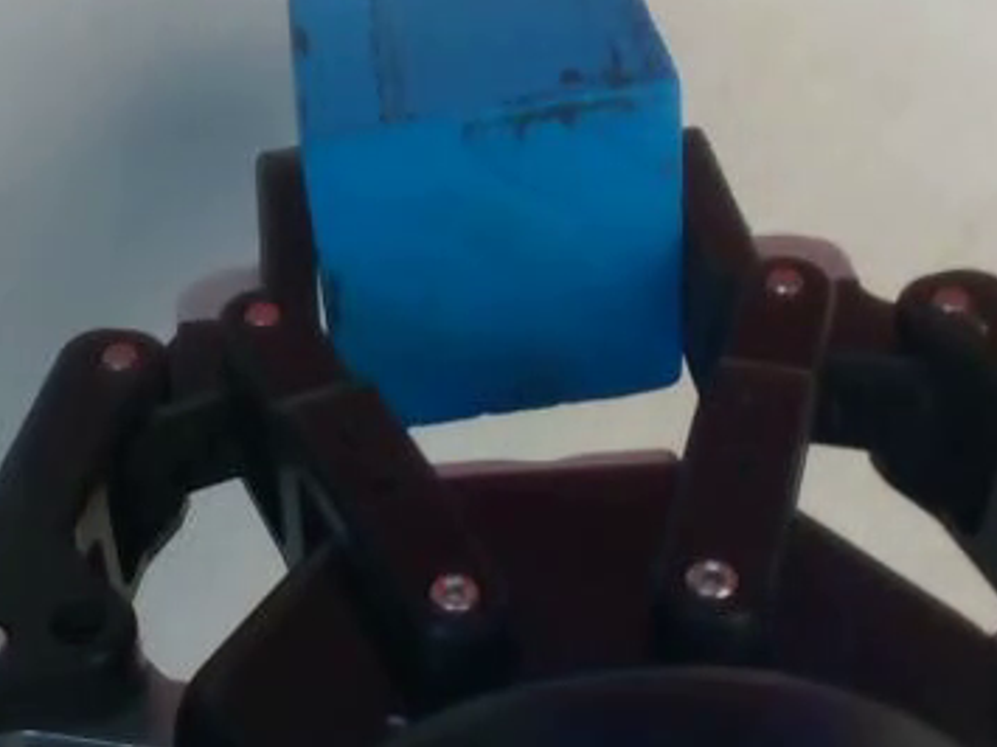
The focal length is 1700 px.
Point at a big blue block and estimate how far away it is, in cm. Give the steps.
Pixel: (540, 220)
Edges: (313, 210), (677, 153)
Size in the image = √((677 - 313)² + (210 - 153)²) = 368 px
Actual size ≈ 4.1 cm
Distance from the camera = focal length · actual size / size in the image = 1700 · 4.1 / 368 = 18.9 cm
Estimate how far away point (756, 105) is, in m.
0.35
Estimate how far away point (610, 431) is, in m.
0.39
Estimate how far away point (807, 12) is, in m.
0.34
